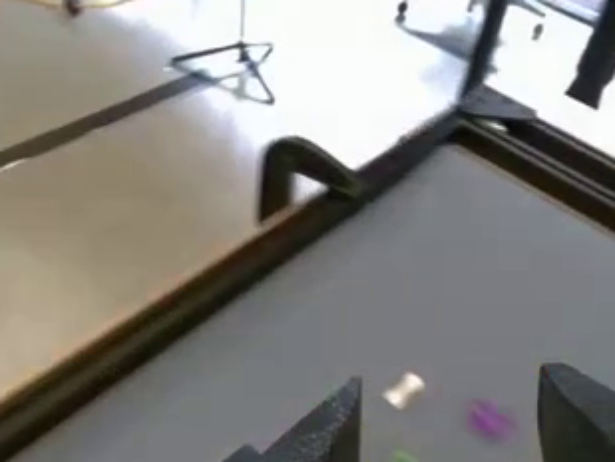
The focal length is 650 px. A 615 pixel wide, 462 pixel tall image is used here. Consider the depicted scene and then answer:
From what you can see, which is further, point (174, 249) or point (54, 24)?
point (54, 24)

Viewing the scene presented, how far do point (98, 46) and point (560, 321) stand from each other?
215.5cm

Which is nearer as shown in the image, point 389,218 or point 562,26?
point 389,218

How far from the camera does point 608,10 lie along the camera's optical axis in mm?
1925

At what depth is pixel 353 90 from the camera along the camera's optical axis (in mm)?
2260

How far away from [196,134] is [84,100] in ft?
1.179

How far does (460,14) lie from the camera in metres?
2.809

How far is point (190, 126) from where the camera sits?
198.5 centimetres

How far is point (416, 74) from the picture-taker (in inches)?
94.36

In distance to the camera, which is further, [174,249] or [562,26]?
[562,26]

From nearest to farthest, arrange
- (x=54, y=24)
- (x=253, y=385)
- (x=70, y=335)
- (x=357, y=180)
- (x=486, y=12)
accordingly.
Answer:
1. (x=253, y=385)
2. (x=357, y=180)
3. (x=70, y=335)
4. (x=486, y=12)
5. (x=54, y=24)

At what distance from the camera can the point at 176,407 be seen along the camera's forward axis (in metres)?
0.340

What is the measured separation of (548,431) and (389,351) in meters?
0.295

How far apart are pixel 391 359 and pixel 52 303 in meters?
1.211

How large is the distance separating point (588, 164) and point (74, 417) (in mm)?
442

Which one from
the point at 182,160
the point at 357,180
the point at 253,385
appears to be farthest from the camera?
the point at 182,160

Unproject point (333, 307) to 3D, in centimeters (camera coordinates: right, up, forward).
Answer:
(1.7, -4.8, 40.3)

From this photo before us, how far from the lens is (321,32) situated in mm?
2559

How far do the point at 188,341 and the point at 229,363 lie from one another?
28 millimetres

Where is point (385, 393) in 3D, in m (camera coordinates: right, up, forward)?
(0.044, -0.092, 0.359)

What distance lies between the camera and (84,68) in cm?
217.0

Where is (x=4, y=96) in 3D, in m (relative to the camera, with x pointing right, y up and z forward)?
(-0.871, 0.385, 2.004)

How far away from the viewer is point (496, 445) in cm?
33.9
